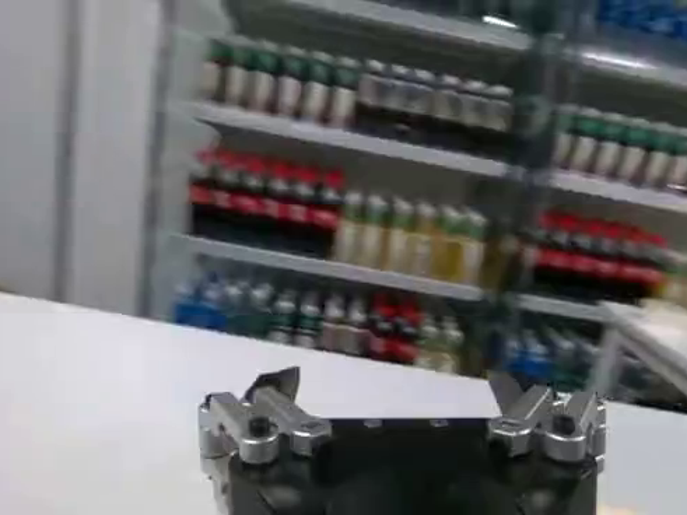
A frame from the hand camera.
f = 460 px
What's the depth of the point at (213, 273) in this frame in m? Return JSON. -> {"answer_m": 1.53}
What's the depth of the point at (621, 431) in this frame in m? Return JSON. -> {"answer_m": 0.50}
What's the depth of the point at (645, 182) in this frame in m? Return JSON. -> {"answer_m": 1.31}
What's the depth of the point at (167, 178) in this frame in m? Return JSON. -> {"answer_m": 1.32}
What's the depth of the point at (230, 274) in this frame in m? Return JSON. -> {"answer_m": 1.52}
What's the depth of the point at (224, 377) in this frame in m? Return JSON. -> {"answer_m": 0.48}
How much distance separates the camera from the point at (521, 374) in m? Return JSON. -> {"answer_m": 1.35}
